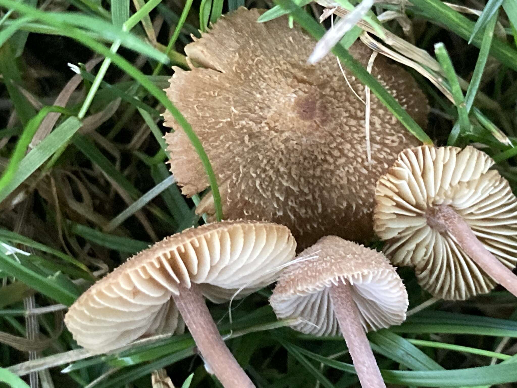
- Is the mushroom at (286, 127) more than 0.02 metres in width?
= Yes
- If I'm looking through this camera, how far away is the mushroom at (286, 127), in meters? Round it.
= 0.12
